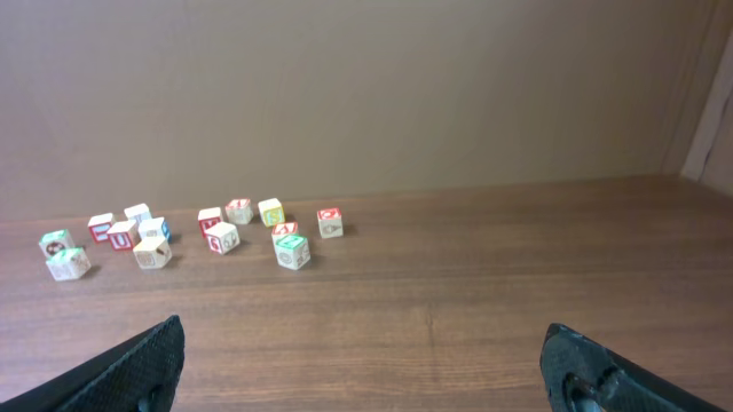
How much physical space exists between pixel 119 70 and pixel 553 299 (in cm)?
65.0

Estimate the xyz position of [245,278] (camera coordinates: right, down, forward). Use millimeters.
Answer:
(-139, 87, 438)

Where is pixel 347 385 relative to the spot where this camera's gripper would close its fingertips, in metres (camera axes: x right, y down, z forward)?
(-0.012, 0.110, 0.201)

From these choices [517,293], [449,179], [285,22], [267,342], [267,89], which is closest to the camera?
[267,342]

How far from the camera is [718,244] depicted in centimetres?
43.1

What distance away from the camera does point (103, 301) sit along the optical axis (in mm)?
417

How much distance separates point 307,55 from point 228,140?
186 millimetres

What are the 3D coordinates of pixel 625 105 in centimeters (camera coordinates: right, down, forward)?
(40.7, -15.3, 57.0)

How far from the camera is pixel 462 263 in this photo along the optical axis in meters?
0.434

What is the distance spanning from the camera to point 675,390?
6.2cm

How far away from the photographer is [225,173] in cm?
62.4

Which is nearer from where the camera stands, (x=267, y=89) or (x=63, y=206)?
(x=267, y=89)

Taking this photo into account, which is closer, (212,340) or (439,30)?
(212,340)

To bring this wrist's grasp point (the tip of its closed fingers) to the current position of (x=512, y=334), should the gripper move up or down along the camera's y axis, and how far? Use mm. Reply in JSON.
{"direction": "down", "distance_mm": 82}

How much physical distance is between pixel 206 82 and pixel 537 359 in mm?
551

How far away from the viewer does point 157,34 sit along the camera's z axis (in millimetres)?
525

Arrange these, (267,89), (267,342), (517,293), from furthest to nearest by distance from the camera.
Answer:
(267,89), (517,293), (267,342)

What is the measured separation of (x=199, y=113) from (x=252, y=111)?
0.273 feet

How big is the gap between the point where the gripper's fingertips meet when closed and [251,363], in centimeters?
26.8

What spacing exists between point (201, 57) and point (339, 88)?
206 millimetres

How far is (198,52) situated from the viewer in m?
0.536

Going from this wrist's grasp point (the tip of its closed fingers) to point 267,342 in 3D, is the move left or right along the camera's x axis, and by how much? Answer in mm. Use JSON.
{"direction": "left", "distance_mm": 88}

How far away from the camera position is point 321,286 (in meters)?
0.414

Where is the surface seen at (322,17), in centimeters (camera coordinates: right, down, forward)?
(-5.7, -26.1, 51.6)

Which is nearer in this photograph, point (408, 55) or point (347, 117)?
point (408, 55)

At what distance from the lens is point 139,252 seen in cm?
46.6

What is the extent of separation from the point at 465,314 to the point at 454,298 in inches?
0.98
